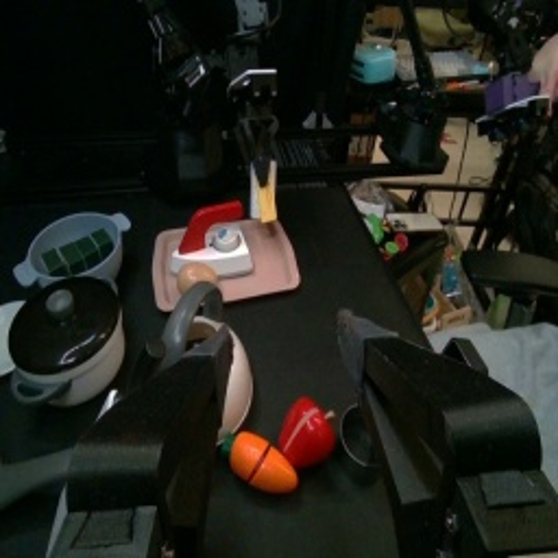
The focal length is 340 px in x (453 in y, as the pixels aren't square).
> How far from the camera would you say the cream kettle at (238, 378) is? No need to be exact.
373 millimeters
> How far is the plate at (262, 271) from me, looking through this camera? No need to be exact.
545 millimeters
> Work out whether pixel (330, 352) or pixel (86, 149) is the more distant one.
Pixel (86, 149)
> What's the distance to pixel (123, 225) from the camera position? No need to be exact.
528 millimeters
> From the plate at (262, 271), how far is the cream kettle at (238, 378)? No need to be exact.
195 millimeters
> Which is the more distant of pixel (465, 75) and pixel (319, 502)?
Pixel (465, 75)
